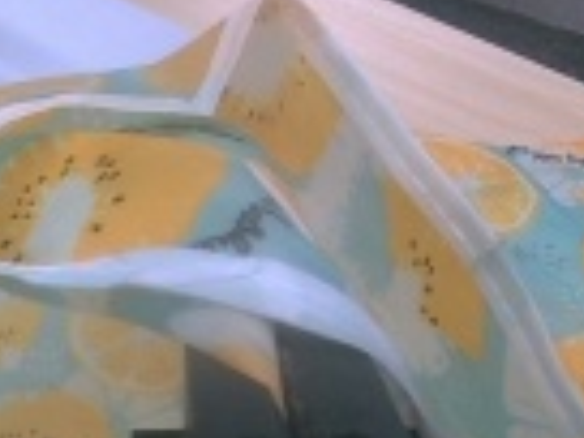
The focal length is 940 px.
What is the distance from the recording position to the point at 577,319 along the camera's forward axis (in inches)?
12.06

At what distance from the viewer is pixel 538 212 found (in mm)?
345

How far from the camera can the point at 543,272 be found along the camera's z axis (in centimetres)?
32.2

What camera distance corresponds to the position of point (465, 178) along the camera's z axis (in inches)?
14.15

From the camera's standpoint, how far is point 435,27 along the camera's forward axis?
466 millimetres

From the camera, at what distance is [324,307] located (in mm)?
107

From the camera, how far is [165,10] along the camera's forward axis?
0.467 m

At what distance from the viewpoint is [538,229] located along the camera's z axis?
0.338 metres

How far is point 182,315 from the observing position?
106 mm
